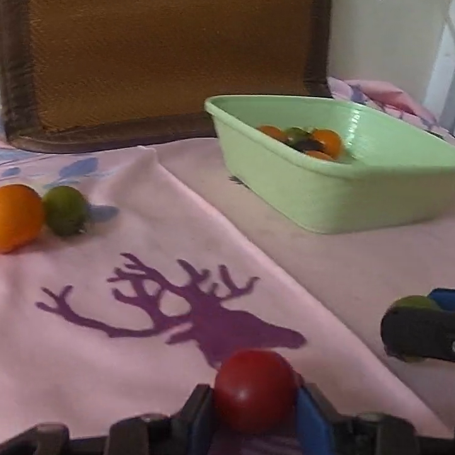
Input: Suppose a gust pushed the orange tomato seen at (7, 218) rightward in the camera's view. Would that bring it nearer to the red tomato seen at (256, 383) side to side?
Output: yes
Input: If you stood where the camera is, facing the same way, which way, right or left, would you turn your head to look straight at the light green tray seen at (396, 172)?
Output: right
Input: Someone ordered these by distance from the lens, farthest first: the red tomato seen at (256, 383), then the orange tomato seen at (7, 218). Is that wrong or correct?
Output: wrong
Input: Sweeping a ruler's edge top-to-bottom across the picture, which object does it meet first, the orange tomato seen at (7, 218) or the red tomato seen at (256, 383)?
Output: the orange tomato
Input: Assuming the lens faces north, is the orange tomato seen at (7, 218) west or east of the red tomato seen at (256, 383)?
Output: west
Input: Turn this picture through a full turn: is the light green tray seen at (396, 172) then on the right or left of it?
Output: right
